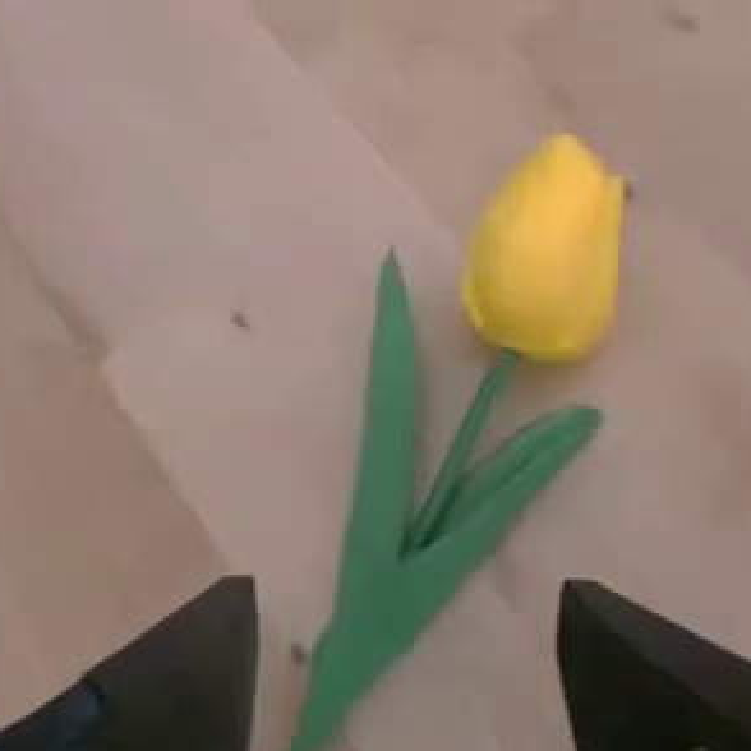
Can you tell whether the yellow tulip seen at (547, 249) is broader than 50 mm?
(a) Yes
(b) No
b
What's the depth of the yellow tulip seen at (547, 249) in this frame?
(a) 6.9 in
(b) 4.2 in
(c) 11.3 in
a
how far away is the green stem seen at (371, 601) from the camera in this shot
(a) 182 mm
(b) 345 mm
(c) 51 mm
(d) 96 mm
a
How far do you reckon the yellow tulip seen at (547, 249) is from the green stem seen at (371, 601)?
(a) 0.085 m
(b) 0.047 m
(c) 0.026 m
a
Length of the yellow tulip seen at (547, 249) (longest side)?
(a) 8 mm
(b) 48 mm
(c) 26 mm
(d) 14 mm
b
